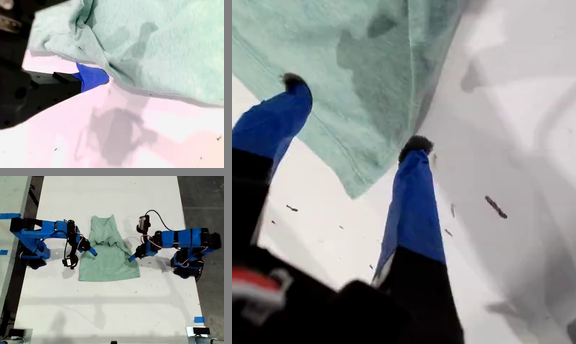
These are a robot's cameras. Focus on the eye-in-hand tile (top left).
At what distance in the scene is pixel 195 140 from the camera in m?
0.114

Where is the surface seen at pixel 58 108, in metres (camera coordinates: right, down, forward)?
(-0.081, 0.041, 0.201)

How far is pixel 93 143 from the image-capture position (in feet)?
0.511

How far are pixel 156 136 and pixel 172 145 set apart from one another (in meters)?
0.013

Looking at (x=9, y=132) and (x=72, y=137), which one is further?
(x=9, y=132)

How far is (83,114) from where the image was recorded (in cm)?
17.5

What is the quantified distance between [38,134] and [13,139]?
64mm

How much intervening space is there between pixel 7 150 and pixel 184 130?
0.853ft

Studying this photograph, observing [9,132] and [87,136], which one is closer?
[87,136]

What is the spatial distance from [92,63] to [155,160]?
136 millimetres

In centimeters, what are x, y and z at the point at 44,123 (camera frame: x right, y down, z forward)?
(-10.2, 6.4, 20.6)

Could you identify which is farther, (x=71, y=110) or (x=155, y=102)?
(x=71, y=110)

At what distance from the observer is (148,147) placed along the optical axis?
128 mm

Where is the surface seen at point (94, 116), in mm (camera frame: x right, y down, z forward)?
(-27, 43, 165)

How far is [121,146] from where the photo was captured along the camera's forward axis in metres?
0.140

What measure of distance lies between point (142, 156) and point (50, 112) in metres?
0.140

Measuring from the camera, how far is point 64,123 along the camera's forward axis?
18.6 centimetres

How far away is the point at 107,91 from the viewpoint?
0.168 meters

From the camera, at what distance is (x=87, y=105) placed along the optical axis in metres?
0.175

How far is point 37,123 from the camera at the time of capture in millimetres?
215
